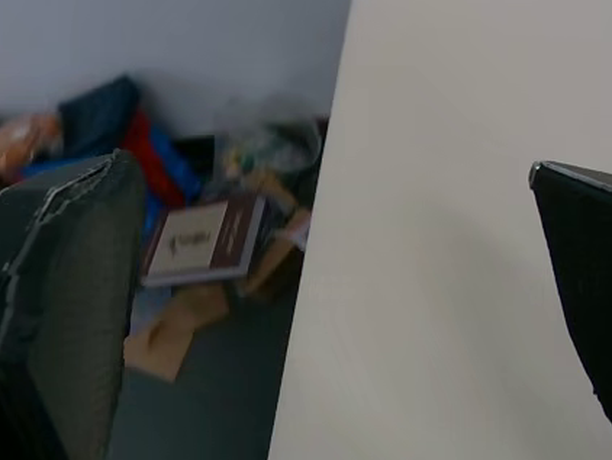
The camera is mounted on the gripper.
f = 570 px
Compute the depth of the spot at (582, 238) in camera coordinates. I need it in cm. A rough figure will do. 8cm.
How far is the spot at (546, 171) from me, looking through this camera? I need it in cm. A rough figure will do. 10cm.
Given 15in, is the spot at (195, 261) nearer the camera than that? No.
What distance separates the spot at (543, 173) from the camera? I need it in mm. 97mm.
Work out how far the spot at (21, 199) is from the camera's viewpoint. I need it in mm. 71mm.
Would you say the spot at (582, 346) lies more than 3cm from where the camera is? Yes.
